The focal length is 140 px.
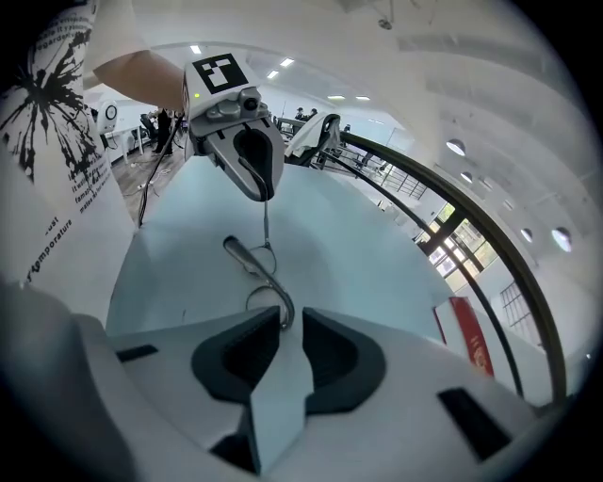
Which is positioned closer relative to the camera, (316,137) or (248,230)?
(248,230)

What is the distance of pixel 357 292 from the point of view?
0.750 feet

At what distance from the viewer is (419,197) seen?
16.031ft

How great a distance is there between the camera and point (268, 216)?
0.317m

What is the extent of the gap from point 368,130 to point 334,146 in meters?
4.865

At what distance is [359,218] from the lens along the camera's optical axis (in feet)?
1.446

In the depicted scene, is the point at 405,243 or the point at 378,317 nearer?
the point at 378,317

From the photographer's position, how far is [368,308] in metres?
0.209

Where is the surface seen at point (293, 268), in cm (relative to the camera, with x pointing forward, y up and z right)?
(23.2, -4.8, -0.3)

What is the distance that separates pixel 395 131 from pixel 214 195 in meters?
6.052

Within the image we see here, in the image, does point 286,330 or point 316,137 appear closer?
point 286,330

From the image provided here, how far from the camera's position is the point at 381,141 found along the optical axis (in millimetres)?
3945

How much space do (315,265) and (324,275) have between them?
0.077ft

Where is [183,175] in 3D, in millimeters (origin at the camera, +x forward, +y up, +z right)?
(358, 205, -356)

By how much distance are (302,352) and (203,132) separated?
28.4 centimetres

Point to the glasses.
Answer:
(260, 267)

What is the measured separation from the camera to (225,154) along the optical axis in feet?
0.457

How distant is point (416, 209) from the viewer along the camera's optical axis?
490.8cm
